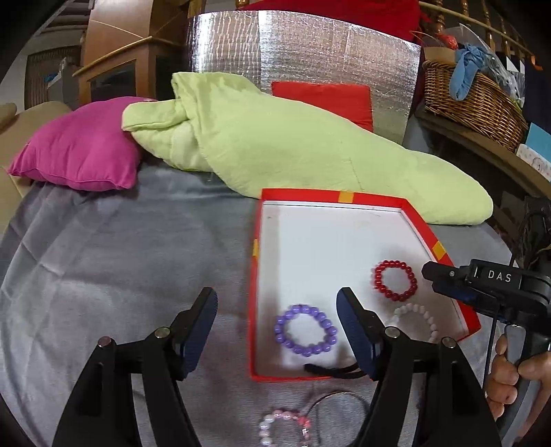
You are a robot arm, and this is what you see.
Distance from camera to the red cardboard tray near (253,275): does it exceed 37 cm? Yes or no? no
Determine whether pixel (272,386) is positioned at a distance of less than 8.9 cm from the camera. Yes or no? no
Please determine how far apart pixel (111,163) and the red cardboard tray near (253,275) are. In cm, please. 34.7
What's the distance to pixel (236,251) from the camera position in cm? 26.5
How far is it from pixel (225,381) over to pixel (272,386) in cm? 4.0
